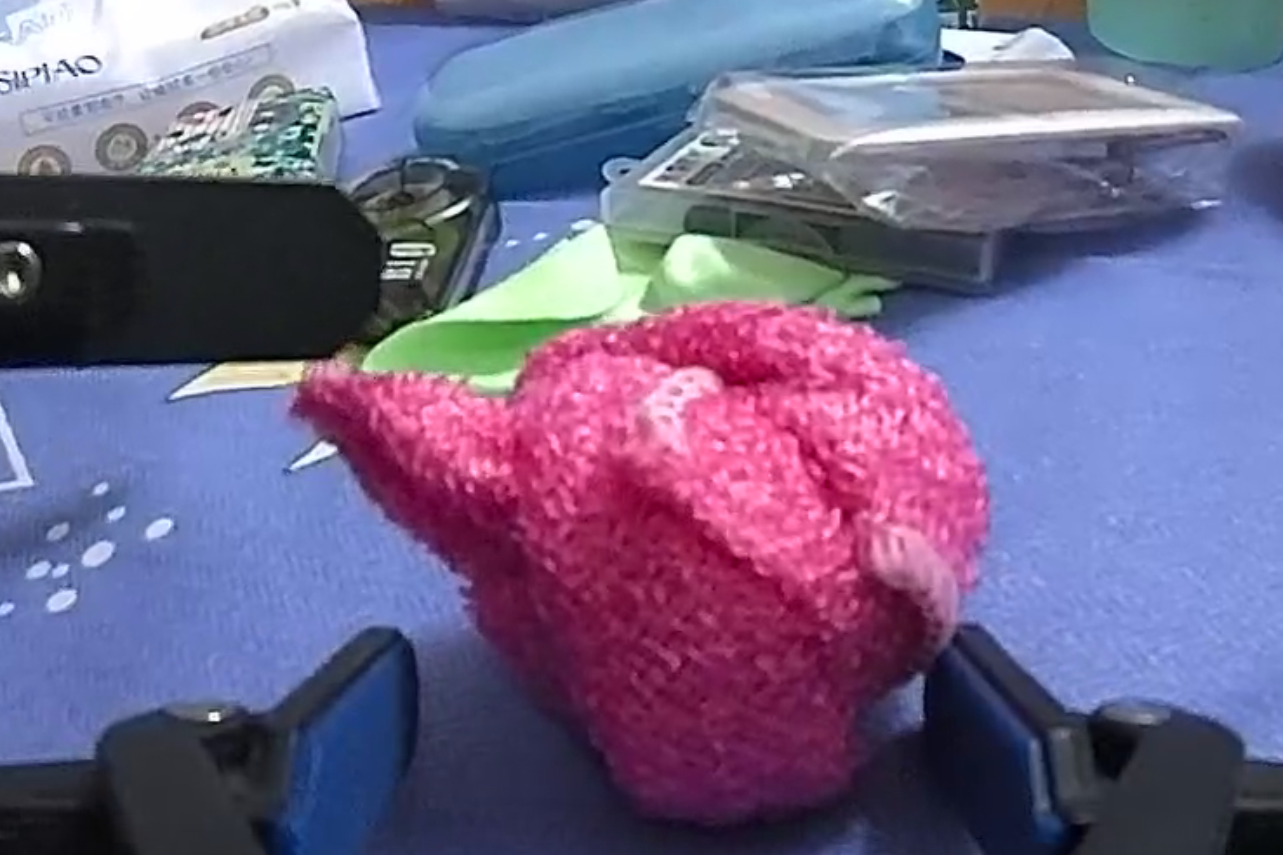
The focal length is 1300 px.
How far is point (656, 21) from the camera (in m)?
0.34
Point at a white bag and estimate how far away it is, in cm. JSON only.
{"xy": [122, 13], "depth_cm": 40.0}
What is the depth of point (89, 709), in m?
0.18
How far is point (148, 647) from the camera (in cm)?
19.4
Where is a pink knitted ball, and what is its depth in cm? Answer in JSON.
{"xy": [678, 550], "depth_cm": 12.4}
